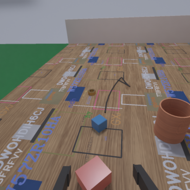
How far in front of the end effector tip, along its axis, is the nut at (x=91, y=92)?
I'd say 15.1in.
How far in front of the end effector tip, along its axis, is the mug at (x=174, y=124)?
I'd say 6.2in.
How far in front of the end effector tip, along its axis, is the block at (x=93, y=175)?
I'd say 4.0in.
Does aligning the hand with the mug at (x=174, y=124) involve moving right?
Yes
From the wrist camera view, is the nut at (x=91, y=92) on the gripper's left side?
Yes
